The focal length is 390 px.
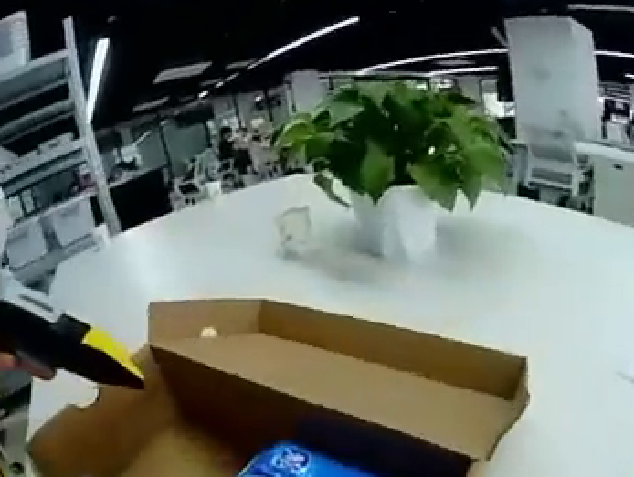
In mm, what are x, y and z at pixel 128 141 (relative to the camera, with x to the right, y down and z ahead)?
(-2981, -1759, 5693)

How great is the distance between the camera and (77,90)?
69.67 inches

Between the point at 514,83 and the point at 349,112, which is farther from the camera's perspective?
the point at 514,83

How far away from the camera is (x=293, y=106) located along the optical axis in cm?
604.7

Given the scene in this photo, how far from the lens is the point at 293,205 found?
3.906ft

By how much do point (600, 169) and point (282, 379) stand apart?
10.180 ft

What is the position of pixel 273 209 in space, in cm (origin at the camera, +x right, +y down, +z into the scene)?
(-13.3, -9.3, 119.6)

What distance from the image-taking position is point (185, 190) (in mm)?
4869

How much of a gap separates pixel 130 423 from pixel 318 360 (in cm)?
18.3

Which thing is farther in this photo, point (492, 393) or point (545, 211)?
point (545, 211)

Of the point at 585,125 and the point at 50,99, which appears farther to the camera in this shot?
the point at 585,125

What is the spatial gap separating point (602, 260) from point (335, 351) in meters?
0.526

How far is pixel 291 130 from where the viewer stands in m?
0.626

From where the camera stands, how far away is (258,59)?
220.17 inches

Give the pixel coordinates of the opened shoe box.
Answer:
(432, 382)

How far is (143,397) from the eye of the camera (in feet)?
0.992

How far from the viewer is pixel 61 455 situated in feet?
0.749

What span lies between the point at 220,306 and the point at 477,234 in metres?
0.539
